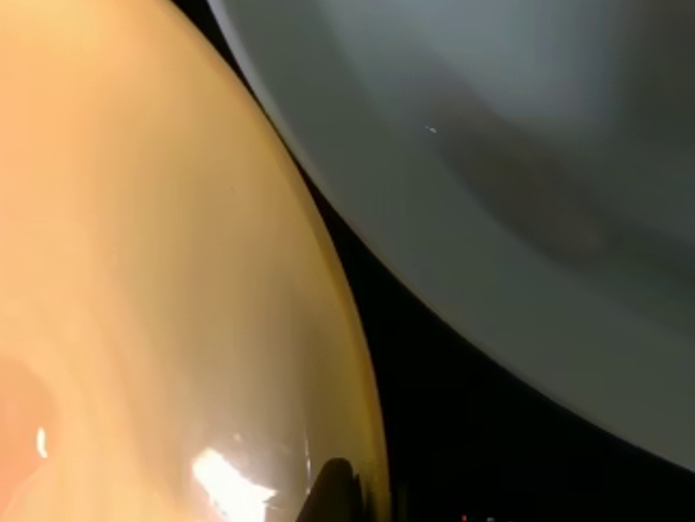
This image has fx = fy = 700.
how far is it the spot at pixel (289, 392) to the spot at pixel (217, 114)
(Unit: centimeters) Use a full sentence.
The distance separating the spot at pixel (289, 392) and the spot at pixel (217, 114) is roughly 3.9 cm.
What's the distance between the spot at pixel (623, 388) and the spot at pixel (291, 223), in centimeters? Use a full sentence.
From the spot at pixel (623, 388) to the spot at pixel (291, 223) it is 4.7 cm.
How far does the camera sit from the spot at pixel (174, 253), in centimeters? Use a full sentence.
The camera depth at the spot at pixel (174, 253) is 9.9 cm.
